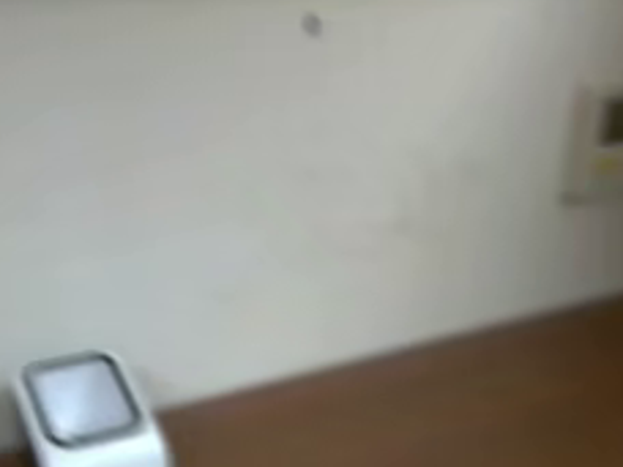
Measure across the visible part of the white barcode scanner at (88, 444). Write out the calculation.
True size ≈ 8.7 cm
Opposite edges: (37, 457), (156, 427)
Size in pixels = sqrt((156 - 37)^2 + (457 - 427)^2) = 123 px
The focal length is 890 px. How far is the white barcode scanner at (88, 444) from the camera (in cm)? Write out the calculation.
Depth = focal length * true size / size in pixels = 890 * 8.7 / 123 = 63.0 cm
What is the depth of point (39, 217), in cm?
68.8
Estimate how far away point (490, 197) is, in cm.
93.0
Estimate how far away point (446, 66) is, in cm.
84.2
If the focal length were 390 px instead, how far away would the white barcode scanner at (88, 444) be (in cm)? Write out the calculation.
Depth = focal length * true size / size in pixels = 390 * 8.7 / 123 = 27.6 cm
